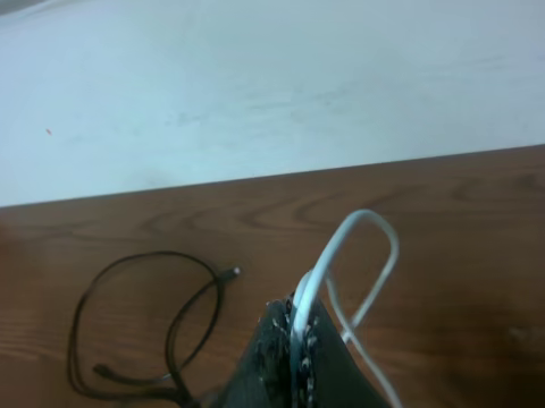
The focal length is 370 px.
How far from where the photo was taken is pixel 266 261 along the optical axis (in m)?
0.543

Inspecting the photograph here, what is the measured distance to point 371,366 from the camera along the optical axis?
1.270ft

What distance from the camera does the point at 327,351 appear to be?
6.8cm

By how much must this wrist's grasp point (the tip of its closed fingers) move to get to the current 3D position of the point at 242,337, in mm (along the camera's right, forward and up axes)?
(-41, 371, -134)

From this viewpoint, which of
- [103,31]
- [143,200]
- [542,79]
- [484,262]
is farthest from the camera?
[143,200]

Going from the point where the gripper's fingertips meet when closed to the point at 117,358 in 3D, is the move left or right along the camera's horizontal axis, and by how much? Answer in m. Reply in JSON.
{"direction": "left", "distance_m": 0.209}

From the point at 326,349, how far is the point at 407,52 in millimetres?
505

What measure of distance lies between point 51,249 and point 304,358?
77.6 centimetres

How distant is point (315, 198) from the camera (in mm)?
607

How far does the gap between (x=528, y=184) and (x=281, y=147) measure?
0.377 metres

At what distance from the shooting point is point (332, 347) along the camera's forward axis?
2.73 inches

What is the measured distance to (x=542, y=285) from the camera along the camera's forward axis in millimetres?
402

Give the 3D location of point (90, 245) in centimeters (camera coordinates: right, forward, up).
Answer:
(-33.5, 69.0, -7.6)

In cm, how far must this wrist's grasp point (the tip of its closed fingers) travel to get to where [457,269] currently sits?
42.1

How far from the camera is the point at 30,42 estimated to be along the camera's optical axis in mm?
574

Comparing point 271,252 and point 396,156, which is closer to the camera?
point 271,252

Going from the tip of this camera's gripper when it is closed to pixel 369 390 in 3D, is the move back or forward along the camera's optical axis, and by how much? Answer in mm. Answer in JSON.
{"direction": "back", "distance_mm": 38}

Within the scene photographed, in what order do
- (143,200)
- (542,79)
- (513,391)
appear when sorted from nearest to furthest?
(513,391)
(542,79)
(143,200)

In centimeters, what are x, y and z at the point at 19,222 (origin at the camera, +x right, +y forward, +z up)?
(-54.8, 81.6, -4.1)

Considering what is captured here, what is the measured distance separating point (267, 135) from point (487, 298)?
39.8cm

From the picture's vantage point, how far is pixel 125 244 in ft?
2.177

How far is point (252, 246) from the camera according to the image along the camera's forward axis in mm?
572

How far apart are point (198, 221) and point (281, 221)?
0.507 ft

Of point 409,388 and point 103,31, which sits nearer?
point 409,388

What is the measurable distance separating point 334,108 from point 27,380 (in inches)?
22.84

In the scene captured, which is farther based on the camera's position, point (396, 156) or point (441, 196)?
point (396, 156)

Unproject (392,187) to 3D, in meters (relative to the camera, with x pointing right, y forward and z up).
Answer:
(0.190, 0.576, 0.026)
